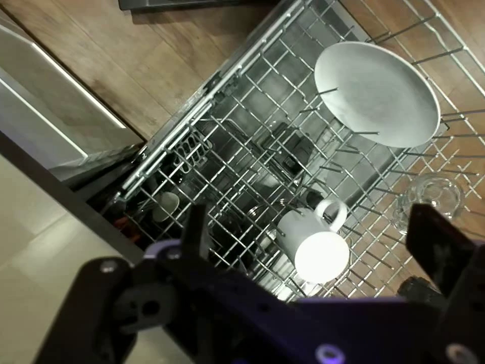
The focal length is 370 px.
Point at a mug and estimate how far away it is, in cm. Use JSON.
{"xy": [313, 245], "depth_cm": 52.0}
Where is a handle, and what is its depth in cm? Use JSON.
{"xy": [325, 202], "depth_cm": 58.7}
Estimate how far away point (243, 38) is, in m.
1.178
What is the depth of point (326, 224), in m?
0.548
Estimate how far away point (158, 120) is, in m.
1.178
